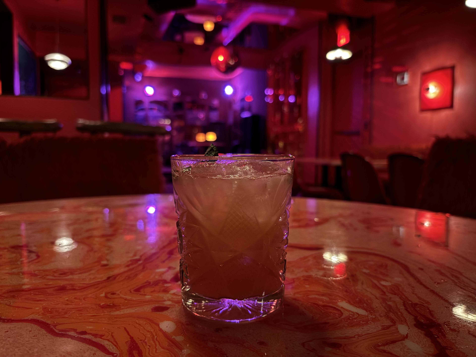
the faceted glass base longest dimension: 62 millimeters.
max dimension of the glass rim: 83 millimeters.
range to the glass rim: 296 millimeters.
the cocktail glass long side: 112 millimeters.
real distance the faceted glass base at column 233, row 307 to the glass rim at column 235, row 157: 98 millimeters.
